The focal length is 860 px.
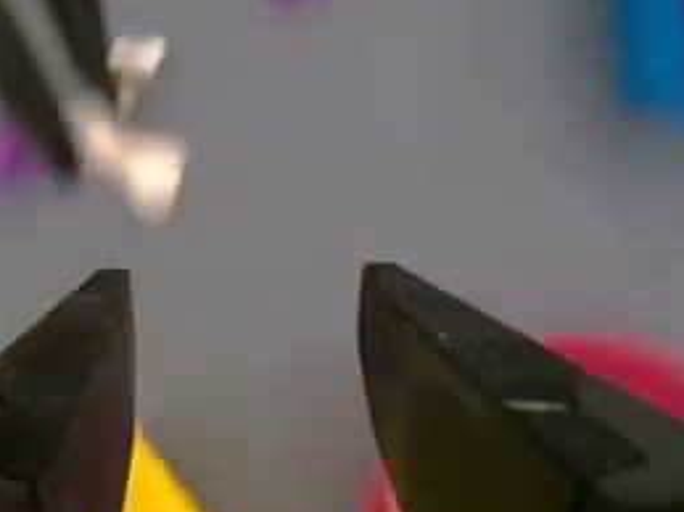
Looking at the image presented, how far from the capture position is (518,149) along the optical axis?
310mm

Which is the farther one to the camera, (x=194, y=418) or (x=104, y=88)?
(x=194, y=418)

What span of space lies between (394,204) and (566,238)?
0.057 metres

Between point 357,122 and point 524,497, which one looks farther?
point 357,122

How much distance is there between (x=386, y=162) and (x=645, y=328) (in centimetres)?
10.0

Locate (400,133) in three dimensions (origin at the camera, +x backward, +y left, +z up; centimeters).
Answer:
(-30.7, -1.9, 4.3)

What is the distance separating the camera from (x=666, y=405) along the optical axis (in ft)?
0.919

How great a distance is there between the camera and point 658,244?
1.027 ft

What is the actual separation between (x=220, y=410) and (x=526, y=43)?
16.5 centimetres

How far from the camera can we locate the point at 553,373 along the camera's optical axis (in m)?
0.081

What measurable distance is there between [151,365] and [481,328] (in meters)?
0.224

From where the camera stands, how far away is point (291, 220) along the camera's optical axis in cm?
30.3

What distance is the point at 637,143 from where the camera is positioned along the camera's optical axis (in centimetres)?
31.3

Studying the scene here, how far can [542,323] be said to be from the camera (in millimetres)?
309

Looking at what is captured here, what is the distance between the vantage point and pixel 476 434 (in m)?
0.080

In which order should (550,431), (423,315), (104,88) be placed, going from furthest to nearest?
(104,88) > (423,315) > (550,431)

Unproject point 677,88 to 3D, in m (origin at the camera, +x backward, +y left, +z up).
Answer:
(-0.276, -0.097, 0.051)

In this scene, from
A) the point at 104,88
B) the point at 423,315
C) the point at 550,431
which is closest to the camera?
the point at 550,431

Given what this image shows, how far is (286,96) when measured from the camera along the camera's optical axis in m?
0.303

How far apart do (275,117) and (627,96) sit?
11.7cm

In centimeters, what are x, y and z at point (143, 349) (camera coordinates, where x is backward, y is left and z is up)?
(-29.8, 6.9, -3.3)

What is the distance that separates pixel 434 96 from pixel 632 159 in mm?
68

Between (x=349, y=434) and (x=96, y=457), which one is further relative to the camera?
(x=349, y=434)
